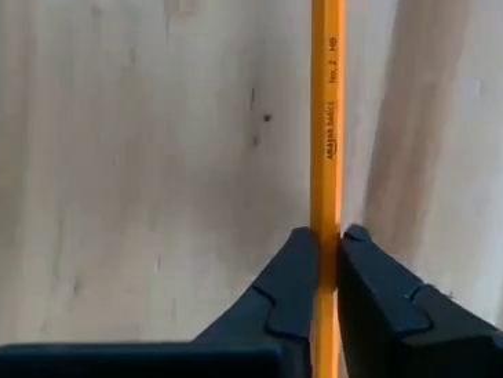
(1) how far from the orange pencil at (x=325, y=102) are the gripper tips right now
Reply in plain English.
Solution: The orange pencil at (x=325, y=102) sits 37 mm from the gripper's fingertips.
